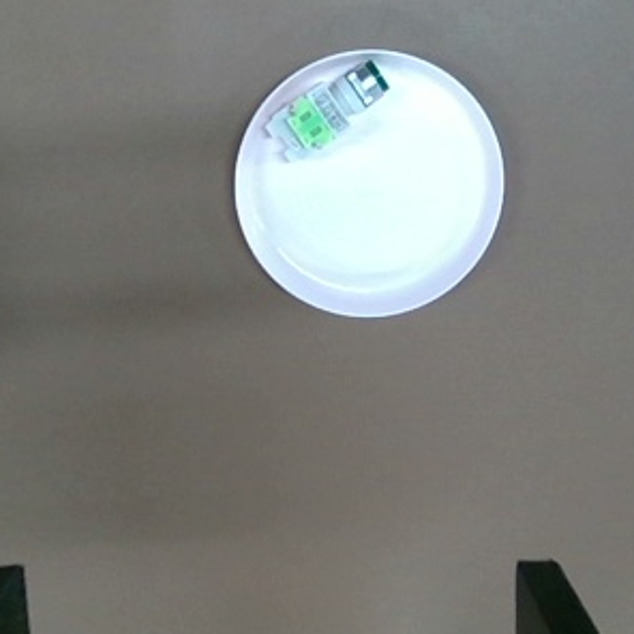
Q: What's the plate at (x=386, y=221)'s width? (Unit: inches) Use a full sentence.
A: The plate at (x=386, y=221) has a width of 7.3 in.
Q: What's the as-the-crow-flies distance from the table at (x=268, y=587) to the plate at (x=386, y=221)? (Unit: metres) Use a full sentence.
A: The estimated distance from the plate at (x=386, y=221) to the table at (x=268, y=587) is 0.316 m.
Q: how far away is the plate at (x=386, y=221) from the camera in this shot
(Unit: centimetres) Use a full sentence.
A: Relative to the camera, the plate at (x=386, y=221) sits at a depth of 58.8 cm.
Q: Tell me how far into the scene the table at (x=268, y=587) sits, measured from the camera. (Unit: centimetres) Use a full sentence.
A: The table at (x=268, y=587) lies at roughly 67.0 cm from the camera.
